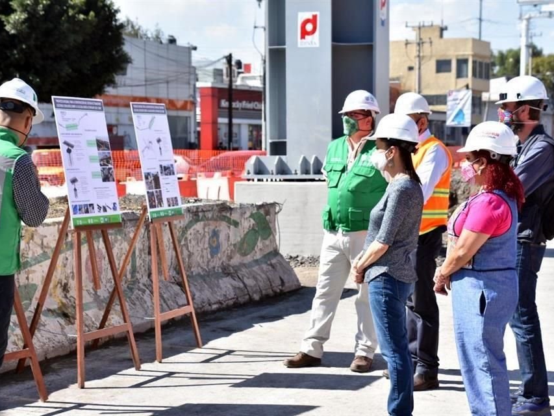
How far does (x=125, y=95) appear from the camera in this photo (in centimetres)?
6127

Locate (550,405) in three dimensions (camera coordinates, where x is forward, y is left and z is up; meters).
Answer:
(6.35, -1.96, -1.41)

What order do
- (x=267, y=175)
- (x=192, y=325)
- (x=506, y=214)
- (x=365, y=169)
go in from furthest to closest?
(x=267, y=175) > (x=192, y=325) > (x=365, y=169) > (x=506, y=214)

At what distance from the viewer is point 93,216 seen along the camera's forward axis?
23.0ft

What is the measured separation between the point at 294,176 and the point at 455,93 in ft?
63.4

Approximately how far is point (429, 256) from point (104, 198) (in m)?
2.61

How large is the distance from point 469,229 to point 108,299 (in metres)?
4.14

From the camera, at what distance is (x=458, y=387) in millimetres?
6818

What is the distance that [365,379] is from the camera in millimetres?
7046

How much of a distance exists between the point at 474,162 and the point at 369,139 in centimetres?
188

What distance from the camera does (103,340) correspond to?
324 inches

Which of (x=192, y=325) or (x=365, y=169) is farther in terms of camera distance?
(x=192, y=325)

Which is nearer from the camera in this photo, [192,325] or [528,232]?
[528,232]

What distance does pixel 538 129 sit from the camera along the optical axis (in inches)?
238

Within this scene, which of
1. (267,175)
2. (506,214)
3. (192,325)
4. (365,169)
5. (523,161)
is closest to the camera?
(506,214)

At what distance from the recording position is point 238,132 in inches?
2987

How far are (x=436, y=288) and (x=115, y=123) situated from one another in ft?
180

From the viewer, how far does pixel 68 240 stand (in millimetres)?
8089

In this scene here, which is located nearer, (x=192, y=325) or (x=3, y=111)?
(x=3, y=111)

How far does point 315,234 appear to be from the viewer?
1307 centimetres

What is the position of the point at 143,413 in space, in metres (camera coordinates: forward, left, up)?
(6.15, 0.92, -1.41)

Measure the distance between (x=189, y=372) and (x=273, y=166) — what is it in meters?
6.91

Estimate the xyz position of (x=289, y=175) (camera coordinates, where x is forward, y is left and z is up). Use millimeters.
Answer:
(13780, -191, 508)
